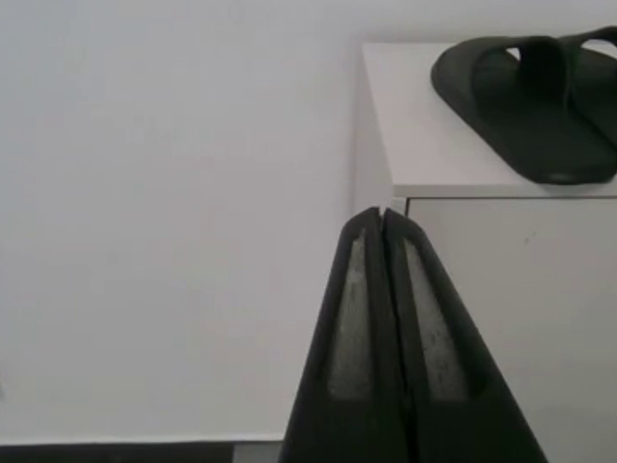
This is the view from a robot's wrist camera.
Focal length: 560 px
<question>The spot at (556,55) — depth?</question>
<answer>37.3 centimeters.</answer>
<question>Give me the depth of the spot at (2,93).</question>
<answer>I'd estimate 54.0 centimeters.</answer>
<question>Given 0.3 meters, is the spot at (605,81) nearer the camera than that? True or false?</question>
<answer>false</answer>
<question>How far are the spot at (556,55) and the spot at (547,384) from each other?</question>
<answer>Roughly 24.4 centimeters in a straight line.</answer>
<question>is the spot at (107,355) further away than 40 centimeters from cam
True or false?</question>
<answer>true</answer>
